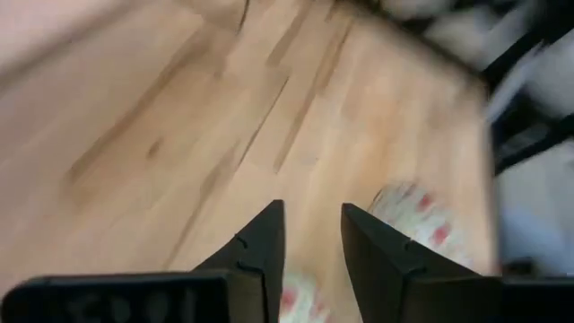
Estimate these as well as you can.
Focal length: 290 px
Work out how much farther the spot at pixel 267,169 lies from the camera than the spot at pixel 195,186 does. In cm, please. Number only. 5.0
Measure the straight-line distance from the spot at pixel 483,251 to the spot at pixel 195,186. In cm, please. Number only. 45.1
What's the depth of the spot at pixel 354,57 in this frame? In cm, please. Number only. 60.2
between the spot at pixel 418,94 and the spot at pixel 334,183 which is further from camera spot at pixel 418,94
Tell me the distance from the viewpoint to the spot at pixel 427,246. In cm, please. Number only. 36.7
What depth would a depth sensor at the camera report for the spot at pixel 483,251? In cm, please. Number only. 45.8
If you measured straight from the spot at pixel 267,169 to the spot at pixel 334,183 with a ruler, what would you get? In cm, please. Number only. 9.9
